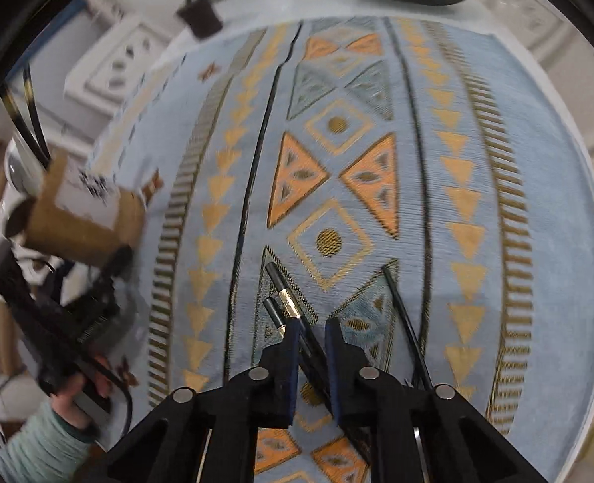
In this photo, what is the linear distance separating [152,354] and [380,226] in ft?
0.720

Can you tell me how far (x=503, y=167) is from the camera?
5.46 inches

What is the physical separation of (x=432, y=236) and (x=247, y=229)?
0.132 m

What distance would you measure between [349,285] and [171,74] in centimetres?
45.9

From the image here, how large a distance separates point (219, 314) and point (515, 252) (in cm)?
22.3

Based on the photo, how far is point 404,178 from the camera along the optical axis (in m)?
0.160

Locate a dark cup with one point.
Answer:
(199, 13)

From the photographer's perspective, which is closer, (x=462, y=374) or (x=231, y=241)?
(x=462, y=374)

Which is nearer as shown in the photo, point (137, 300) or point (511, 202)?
point (511, 202)

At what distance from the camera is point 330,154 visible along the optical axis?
0.596ft

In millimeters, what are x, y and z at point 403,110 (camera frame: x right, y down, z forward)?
(89, -114, 175)

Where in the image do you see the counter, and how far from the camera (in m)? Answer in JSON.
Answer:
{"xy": [465, 171], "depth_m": 0.148}

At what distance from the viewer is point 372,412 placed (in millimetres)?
60

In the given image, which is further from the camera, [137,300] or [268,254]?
[137,300]

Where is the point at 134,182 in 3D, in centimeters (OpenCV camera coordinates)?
(-19.8, -7.6, 24.7)

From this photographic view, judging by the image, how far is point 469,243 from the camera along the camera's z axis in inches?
5.34

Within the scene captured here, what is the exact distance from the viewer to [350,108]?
0.189 meters

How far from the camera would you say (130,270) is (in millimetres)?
212

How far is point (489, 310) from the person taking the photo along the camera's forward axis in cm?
12.0
